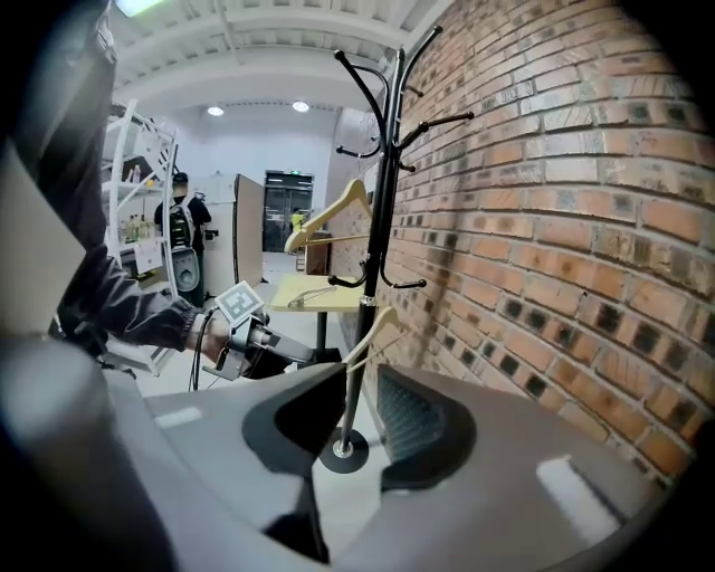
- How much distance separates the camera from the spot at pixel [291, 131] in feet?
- The depth is 14.4 feet.
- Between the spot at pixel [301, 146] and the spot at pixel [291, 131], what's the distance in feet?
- Just about 2.4 feet.
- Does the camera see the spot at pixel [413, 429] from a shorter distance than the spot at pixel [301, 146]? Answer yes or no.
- Yes.
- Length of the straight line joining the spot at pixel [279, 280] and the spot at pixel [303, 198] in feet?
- Just about 11.9 feet.
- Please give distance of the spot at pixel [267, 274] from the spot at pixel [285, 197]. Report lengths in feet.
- It comes to 10.9 feet.
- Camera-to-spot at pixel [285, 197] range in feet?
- I'd say 17.2 feet.
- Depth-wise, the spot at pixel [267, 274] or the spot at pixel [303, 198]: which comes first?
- The spot at pixel [267, 274], I think.
